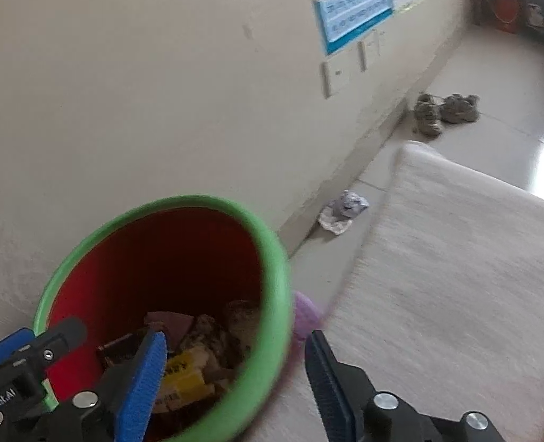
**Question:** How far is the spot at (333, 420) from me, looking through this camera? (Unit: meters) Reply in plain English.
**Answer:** 0.079 m from the camera.

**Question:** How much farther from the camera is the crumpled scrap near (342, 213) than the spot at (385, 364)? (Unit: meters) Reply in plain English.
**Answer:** The crumpled scrap near (342, 213) is farther by 0.636 m.

